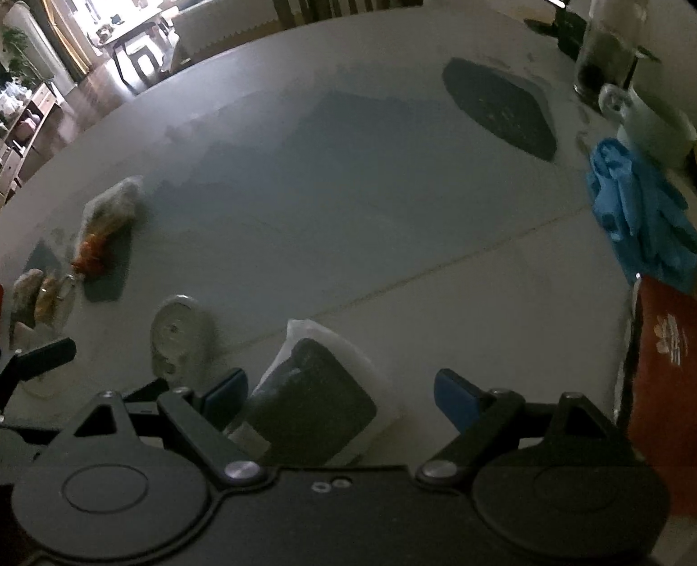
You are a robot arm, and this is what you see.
Hey, which is nearer the camera, the point at (76, 294) or the point at (467, 304)? Tell me briefly.
The point at (467, 304).
Tell me: the point at (135, 281) or the point at (222, 360), which is nearer the camera? Tell me briefly.
The point at (222, 360).
Between the point at (467, 304) and the point at (76, 294), what's the distance? Tell me briefly.
0.351 m
Not the pixel distance, the real one: how far is the point at (73, 202) from the point at (135, 281)? Tell me briefly.
About 0.218 m.
I need to know which is nearer the camera, the point at (176, 237) or the point at (73, 202). Answer in a sentence.
The point at (176, 237) is in front.
How far does the camera sit from the point at (123, 302)? Tell me briefly.
About 0.240 m from the camera.
What's the spatial distance between the point at (222, 360) and the point at (123, 302)? Answer in a sentence.
They're about 0.118 m apart.
